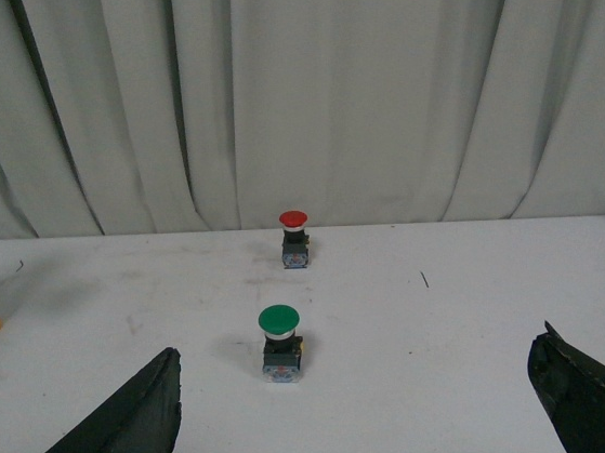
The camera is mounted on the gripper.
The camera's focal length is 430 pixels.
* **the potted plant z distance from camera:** not in view
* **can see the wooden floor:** false
